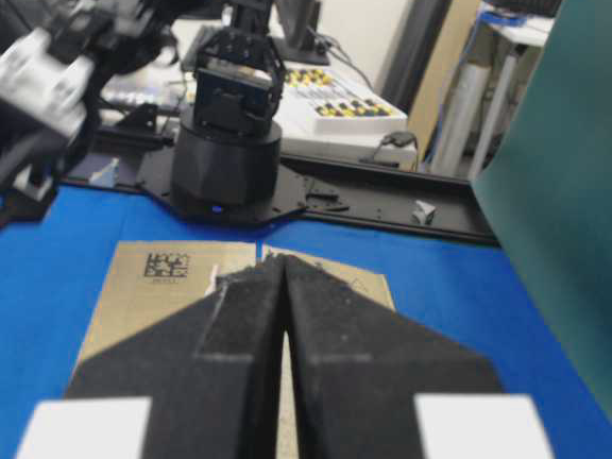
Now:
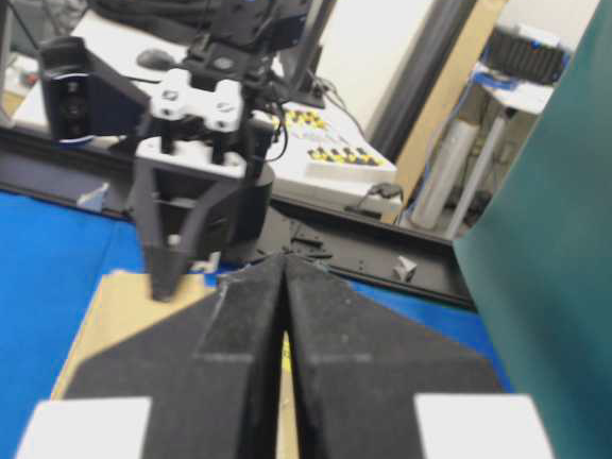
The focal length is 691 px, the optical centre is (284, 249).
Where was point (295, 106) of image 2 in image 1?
[299, 66]
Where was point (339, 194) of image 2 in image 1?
[352, 148]
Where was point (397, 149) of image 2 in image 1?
[410, 98]
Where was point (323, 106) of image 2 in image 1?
[328, 63]
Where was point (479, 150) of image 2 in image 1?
[492, 92]
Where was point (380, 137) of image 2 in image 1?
[391, 88]
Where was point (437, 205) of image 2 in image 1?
[455, 153]
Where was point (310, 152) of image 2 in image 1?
[318, 109]
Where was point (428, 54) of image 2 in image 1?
out of view
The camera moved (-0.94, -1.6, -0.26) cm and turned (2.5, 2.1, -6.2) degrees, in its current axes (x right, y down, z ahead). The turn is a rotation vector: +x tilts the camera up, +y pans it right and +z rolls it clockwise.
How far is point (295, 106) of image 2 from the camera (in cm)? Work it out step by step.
Same point in image 1: (299, 66)
Lens distortion: small
Without the rotation = (299, 66) rotated by (-2.5, -2.1, 6.2) degrees = (292, 99)
Disparity in y = 99 - 106 = -7 px, too small to triangulate
Depth ≈ 155.5 cm
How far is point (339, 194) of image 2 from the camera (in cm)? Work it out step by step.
Same point in image 1: (352, 148)
Lens distortion: small
Without the rotation = (352, 148) rotated by (-2.5, -2.1, 6.2) degrees = (335, 185)
Disparity in y = 185 - 194 = -9 px, too small to triangulate
Depth ≈ 124.7 cm
